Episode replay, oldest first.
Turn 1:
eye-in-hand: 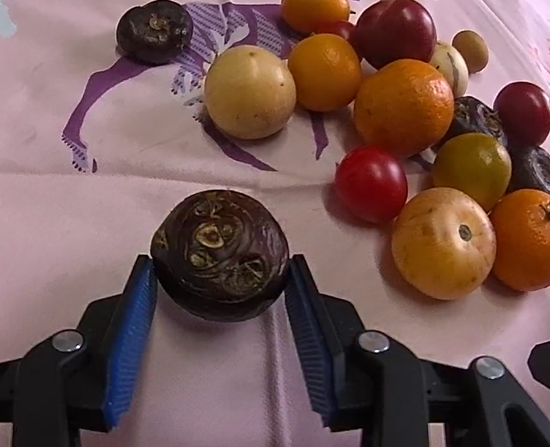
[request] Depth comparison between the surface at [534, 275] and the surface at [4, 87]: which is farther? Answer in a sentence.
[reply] The surface at [4, 87] is farther.
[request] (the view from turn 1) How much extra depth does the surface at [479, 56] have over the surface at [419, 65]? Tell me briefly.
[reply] Around 6.6cm, I think.
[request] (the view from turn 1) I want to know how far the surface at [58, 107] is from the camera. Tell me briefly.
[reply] Somewhere near 16.4cm.
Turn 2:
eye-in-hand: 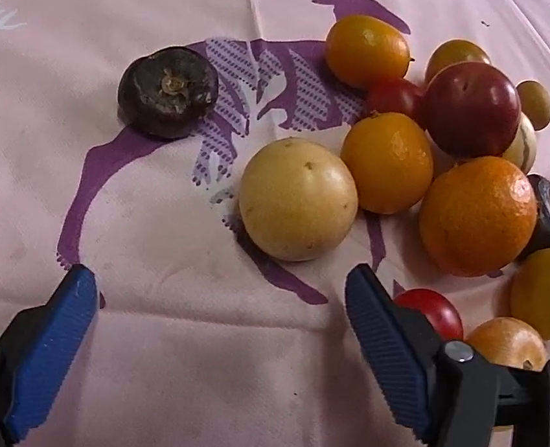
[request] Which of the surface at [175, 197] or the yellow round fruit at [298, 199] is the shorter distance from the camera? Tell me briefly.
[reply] the yellow round fruit at [298, 199]
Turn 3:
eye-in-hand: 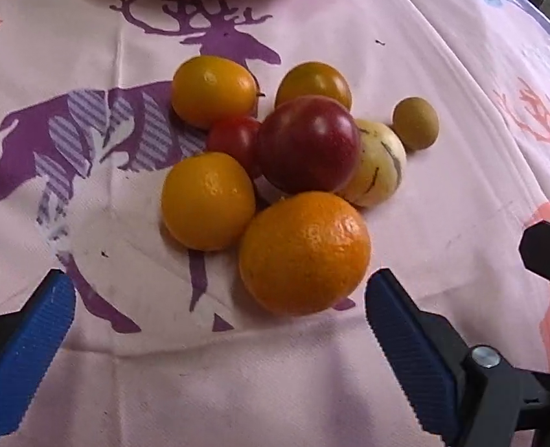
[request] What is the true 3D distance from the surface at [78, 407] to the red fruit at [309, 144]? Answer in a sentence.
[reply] I get 12.5cm.
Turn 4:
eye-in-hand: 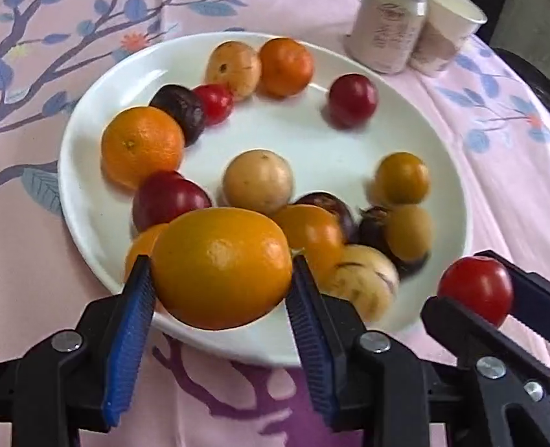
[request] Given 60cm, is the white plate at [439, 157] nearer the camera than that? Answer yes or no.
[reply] yes
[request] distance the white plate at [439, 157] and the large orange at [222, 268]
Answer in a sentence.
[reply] It's about 22.1cm.
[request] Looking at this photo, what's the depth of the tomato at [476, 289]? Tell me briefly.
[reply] About 12.0cm.
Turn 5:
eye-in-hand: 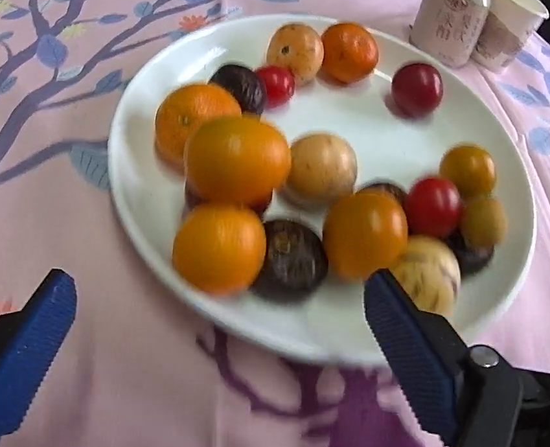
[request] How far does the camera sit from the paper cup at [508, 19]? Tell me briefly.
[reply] 29.2cm, roughly.
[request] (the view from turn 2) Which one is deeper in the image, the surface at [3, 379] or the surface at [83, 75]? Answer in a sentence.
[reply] The surface at [83, 75] is further.
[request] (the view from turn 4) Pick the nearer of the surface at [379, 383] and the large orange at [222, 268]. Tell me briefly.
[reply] Should be the surface at [379, 383].
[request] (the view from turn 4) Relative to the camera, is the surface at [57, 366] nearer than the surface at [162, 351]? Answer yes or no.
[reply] yes
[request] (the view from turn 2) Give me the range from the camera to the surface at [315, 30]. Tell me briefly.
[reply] Estimated at 19.8cm.
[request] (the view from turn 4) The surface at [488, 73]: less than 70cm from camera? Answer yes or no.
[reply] yes
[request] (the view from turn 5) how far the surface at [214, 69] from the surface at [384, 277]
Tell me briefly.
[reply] 20.0cm
